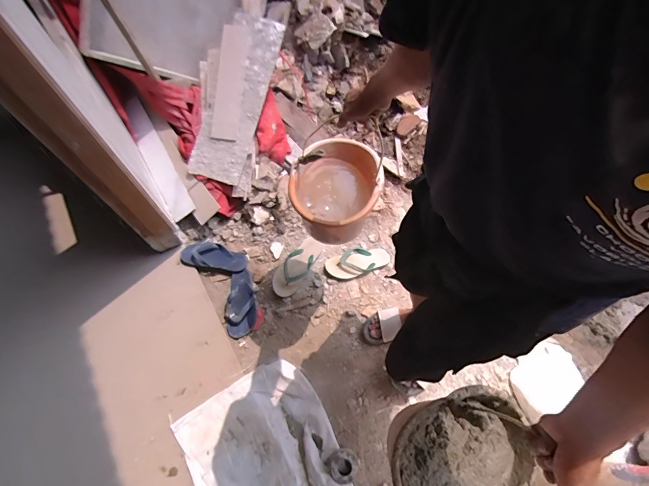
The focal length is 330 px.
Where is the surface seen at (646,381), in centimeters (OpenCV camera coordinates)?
(33.5, 14.4, 34.4)

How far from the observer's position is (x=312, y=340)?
1179mm

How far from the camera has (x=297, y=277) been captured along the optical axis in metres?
1.236

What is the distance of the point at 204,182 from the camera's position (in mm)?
1320

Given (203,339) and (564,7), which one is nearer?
(564,7)

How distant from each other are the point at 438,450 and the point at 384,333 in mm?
505

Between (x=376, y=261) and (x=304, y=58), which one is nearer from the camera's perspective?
(x=376, y=261)

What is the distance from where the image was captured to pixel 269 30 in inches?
52.50

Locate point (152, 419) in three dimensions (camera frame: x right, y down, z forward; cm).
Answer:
(-54.0, 55.3, 103.6)

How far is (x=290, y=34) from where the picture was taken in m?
1.521

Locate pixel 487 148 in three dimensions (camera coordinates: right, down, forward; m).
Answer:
(0.136, -0.080, 0.276)

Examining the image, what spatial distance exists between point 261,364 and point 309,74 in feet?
4.295

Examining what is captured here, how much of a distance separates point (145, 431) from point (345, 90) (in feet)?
5.332

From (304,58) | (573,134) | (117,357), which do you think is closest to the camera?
(573,134)

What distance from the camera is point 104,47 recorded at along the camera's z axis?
1209 mm

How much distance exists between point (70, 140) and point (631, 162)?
39.34 inches

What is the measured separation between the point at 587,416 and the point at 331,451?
2.663ft

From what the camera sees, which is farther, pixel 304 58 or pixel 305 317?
pixel 304 58

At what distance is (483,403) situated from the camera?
2.361 ft

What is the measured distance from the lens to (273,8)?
4.972ft

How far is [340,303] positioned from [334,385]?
286 mm

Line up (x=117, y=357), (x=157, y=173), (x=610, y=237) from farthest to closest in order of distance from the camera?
1. (x=157, y=173)
2. (x=117, y=357)
3. (x=610, y=237)

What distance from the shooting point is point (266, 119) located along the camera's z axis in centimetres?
141.1
